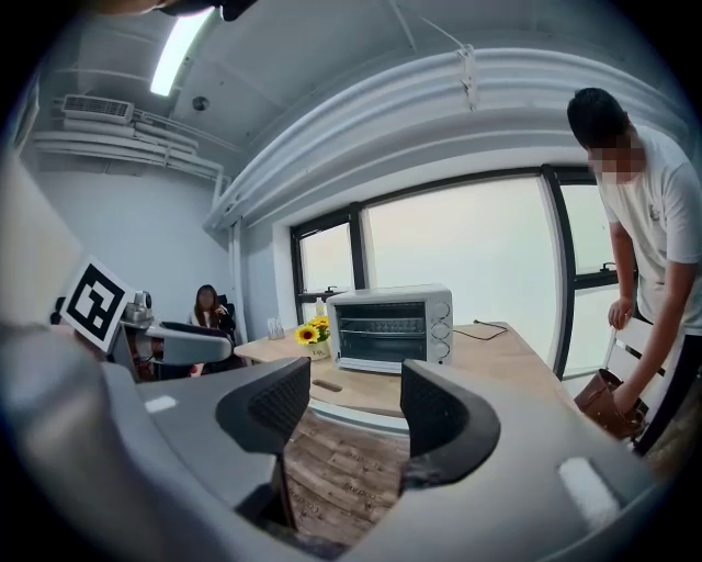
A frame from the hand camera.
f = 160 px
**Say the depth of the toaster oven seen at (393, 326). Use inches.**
I'd say 21.0 in.

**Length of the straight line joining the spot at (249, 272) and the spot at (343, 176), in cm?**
Roughly 176.6 cm in a straight line.

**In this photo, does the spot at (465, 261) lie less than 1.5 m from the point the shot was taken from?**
Yes.

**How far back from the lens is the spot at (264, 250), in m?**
That's 1.839 m.

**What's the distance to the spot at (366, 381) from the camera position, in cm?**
Maybe 47.5 cm.

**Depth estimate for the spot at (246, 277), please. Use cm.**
Its depth is about 209.8 cm.

